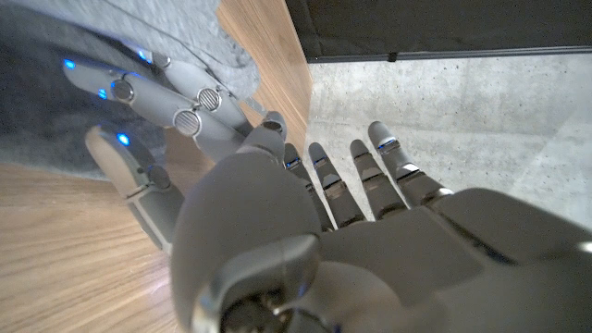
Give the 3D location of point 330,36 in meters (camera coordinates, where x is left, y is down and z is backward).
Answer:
(-0.095, -0.360, -0.574)

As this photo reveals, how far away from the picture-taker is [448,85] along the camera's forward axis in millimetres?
699

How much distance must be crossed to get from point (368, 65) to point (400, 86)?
5.38 inches

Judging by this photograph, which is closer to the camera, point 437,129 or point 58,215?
point 58,215

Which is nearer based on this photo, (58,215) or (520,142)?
(58,215)

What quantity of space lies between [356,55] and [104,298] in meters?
0.753

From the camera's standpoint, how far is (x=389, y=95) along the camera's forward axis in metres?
0.753

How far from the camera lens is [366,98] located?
776mm

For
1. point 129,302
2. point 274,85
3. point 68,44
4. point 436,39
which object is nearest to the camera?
point 68,44

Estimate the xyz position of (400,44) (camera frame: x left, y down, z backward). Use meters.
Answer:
(-0.289, -0.335, -0.568)

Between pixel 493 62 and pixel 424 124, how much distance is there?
24.5cm

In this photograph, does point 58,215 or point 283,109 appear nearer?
point 58,215

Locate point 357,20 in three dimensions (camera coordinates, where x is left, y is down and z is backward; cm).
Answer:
(-15.0, -35.3, -50.6)

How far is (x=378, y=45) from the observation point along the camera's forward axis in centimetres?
59.6

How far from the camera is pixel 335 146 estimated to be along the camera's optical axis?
2.725 ft

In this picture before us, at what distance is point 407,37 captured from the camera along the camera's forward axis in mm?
537

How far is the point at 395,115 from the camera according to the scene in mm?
755

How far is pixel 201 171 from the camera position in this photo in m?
0.245

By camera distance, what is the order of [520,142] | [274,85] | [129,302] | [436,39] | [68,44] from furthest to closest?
1. [520,142]
2. [436,39]
3. [274,85]
4. [129,302]
5. [68,44]

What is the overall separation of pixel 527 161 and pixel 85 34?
3.332 ft

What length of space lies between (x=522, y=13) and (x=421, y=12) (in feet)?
0.638

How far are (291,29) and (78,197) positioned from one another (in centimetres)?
43.6

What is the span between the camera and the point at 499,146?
0.672 meters
